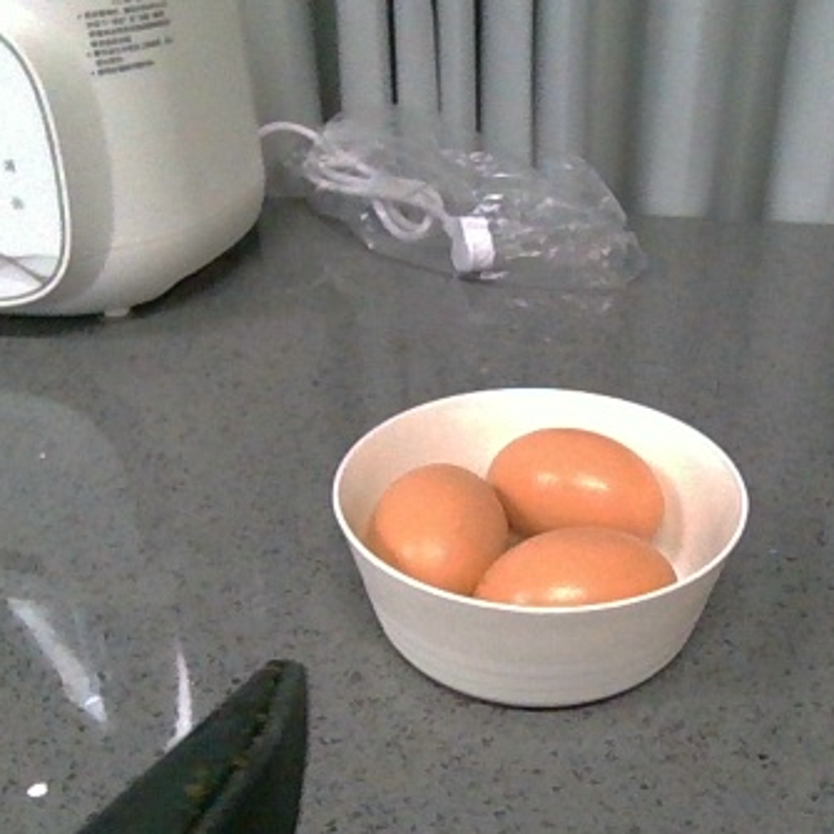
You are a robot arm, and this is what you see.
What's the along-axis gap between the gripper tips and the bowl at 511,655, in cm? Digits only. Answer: 11.8
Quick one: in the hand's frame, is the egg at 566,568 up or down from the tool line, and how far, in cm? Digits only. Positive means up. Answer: -8.0
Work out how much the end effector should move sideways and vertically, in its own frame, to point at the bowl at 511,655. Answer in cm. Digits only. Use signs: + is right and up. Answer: [-0.7, -9.6]
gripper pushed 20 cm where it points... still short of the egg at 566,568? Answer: No
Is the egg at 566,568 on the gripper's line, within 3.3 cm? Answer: No
